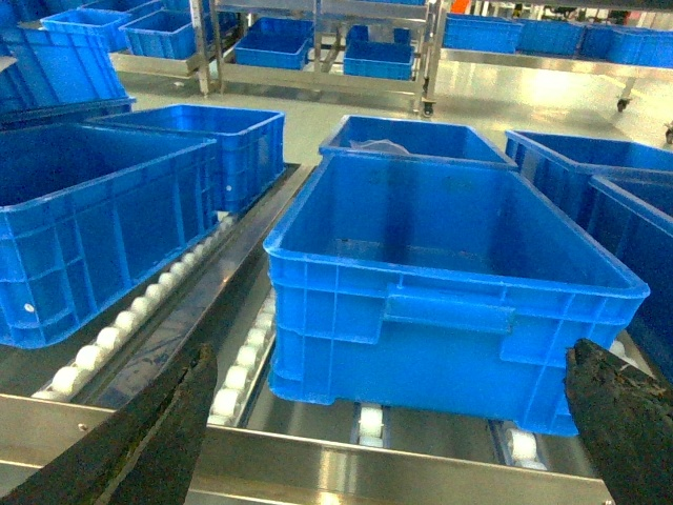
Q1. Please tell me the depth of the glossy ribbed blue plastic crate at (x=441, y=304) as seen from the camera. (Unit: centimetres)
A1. about 33.7 cm

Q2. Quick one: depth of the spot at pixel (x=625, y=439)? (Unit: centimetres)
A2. about 8.2 cm

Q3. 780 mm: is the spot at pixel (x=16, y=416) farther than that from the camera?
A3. no

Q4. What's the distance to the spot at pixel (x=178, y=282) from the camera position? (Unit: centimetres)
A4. about 64.1 cm

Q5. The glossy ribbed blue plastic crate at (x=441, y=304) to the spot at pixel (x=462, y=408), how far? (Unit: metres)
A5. about 0.134 m

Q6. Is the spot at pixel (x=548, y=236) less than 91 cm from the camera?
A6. yes

